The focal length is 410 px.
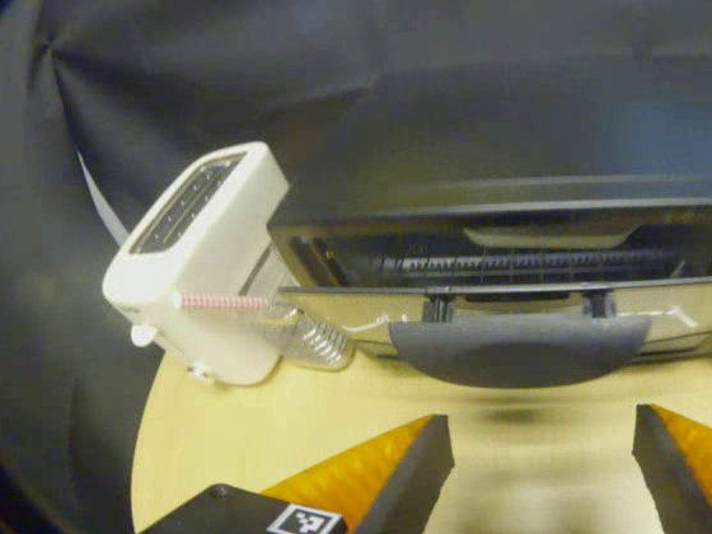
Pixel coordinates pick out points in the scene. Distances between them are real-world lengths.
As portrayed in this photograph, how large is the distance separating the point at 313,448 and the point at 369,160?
0.873ft

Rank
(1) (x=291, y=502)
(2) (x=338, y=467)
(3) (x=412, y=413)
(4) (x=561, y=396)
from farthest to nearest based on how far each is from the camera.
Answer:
(3) (x=412, y=413)
(4) (x=561, y=396)
(2) (x=338, y=467)
(1) (x=291, y=502)

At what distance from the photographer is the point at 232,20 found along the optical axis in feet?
1.608

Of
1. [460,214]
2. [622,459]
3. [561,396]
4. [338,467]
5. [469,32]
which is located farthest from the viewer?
[469,32]

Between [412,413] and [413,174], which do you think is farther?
[412,413]

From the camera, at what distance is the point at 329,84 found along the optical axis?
54.0 cm

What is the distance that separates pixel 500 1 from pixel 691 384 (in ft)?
1.675

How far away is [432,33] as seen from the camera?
43.6cm

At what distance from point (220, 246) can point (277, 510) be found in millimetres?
302

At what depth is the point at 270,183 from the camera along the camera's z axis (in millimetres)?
417

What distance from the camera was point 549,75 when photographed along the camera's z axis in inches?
10.65

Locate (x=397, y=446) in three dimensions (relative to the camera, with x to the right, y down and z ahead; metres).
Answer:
(0.008, 0.069, 0.128)

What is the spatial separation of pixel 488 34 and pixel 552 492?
0.548m

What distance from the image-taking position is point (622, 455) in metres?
0.211

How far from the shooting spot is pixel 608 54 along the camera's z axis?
1.222 feet

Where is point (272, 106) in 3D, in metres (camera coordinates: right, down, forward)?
(-0.153, -0.273, 0.597)

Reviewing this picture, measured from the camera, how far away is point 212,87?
59.4 centimetres

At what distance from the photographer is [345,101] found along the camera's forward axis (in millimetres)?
556

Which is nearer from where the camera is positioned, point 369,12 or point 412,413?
point 412,413

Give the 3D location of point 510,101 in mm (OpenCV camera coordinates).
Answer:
(100, -134, 249)

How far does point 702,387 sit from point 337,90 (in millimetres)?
595

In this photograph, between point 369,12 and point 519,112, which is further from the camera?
point 369,12

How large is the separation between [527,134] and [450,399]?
233 millimetres
